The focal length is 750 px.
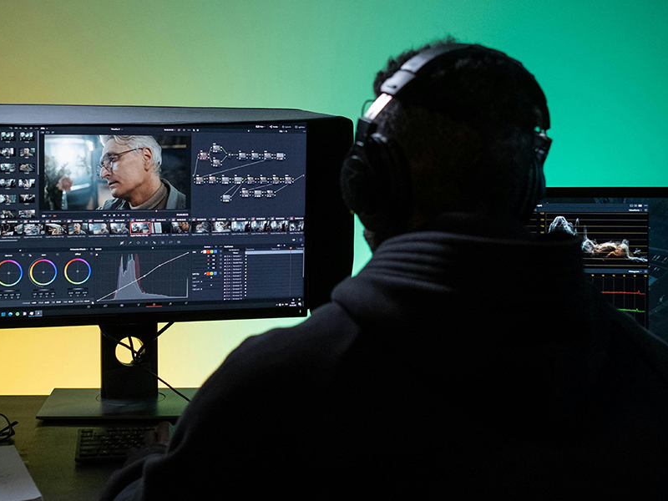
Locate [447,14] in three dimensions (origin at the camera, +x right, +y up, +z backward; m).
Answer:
(0.30, 0.64, -2.05)

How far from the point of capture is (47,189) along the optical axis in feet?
4.30

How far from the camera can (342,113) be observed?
206cm

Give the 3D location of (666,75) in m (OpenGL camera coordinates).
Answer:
(0.90, 0.48, -2.12)

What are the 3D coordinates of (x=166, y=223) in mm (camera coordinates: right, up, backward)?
(-312, 51, -1382)

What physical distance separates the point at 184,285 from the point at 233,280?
0.09 meters

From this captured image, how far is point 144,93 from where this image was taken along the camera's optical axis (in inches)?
77.3

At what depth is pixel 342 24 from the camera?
2.02 m

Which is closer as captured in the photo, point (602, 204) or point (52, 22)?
point (602, 204)

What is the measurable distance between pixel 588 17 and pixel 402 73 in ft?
5.20

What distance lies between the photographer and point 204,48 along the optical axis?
1973 millimetres

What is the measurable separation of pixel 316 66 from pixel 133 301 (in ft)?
3.09

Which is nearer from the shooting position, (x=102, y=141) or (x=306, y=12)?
(x=102, y=141)

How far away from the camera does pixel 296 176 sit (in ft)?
4.81

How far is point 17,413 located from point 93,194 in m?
0.44

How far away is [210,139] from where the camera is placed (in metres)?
1.40

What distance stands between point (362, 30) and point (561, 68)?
554 mm

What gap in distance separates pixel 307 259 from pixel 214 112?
1.11 feet

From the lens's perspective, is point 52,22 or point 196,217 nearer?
point 196,217

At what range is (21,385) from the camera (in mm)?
1975

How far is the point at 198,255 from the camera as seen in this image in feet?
4.60
